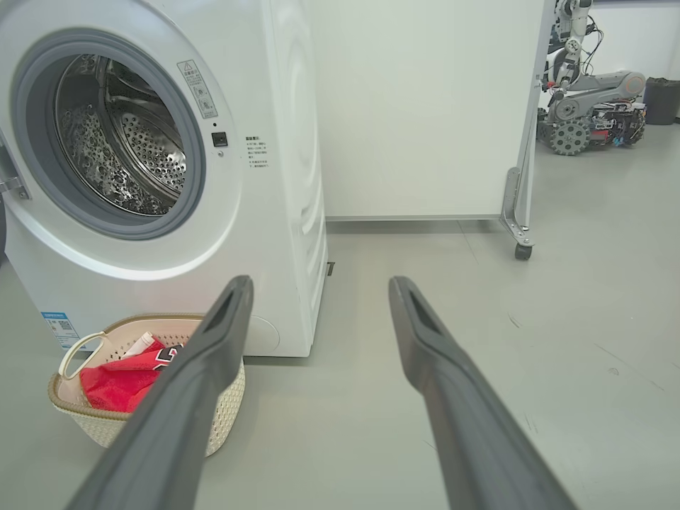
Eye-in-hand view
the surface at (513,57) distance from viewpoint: 102 centimetres
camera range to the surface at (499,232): 128 centimetres
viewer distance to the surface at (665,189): 158 centimetres
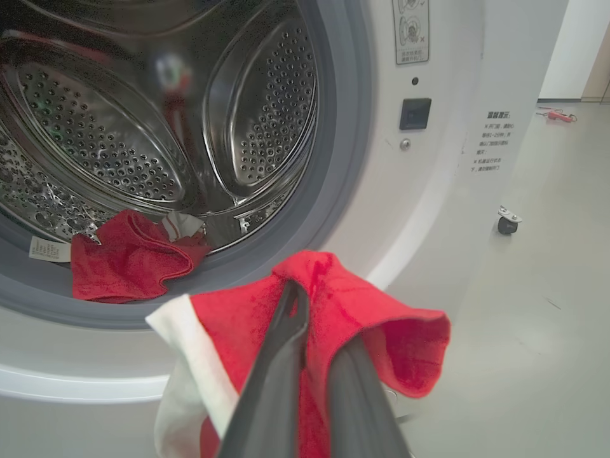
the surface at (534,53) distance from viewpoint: 21 centimetres
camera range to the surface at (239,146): 56 centimetres
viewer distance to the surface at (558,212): 106 centimetres
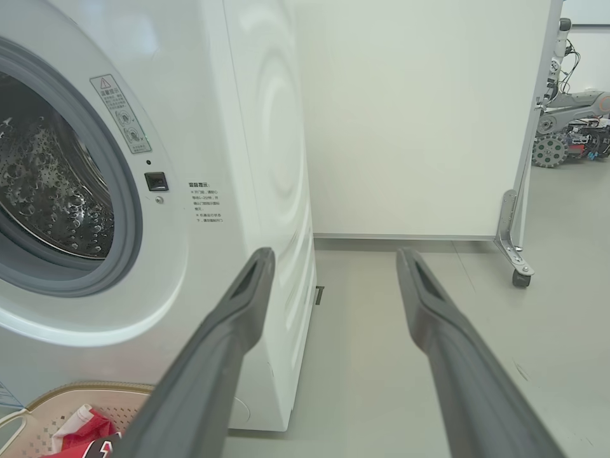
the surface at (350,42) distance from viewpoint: 82 centimetres
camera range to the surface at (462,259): 101 centimetres
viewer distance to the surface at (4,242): 48 centimetres
